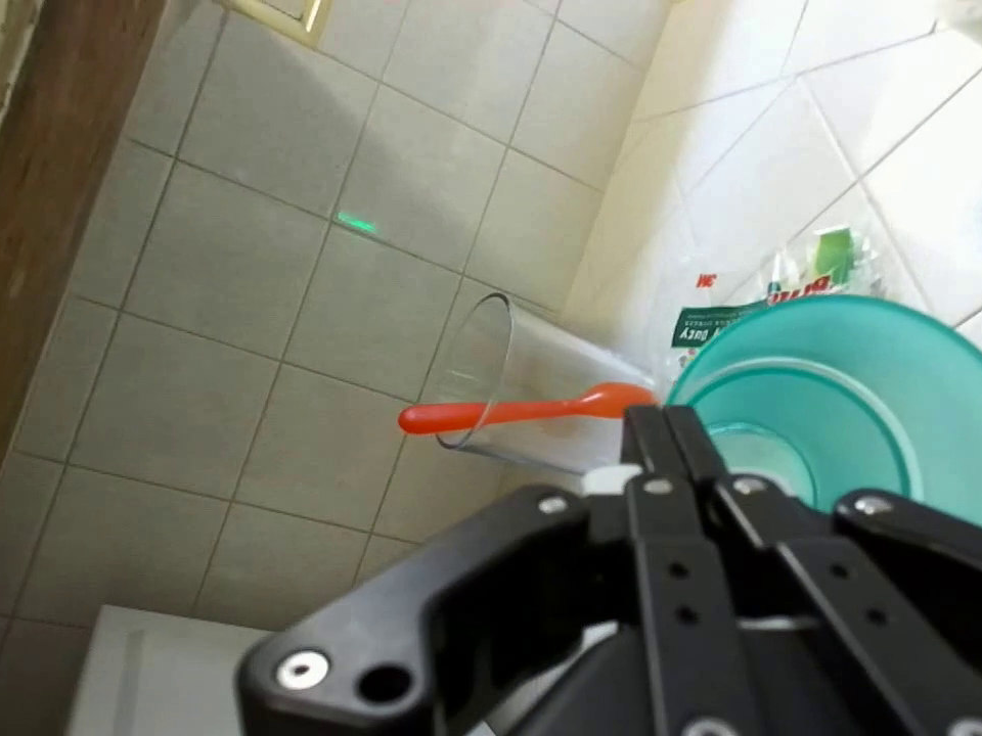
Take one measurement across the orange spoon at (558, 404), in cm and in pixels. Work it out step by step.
Physical span ~ 14.7 cm
Edges: (398, 418), (651, 397)
Span in pixels = sqrt((651 - 398)**2 + (418 - 397)**2) = 254 px
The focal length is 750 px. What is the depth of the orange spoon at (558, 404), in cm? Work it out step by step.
Depth = focal length * physical span / span in pixels = 750 * 14.7 / 254 = 43.4 cm
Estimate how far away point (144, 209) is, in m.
0.502
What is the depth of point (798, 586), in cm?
9.6
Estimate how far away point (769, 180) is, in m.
0.451
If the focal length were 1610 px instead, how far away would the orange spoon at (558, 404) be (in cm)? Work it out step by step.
Depth = focal length * physical span / span in pixels = 1610 * 14.7 / 254 = 93.2 cm
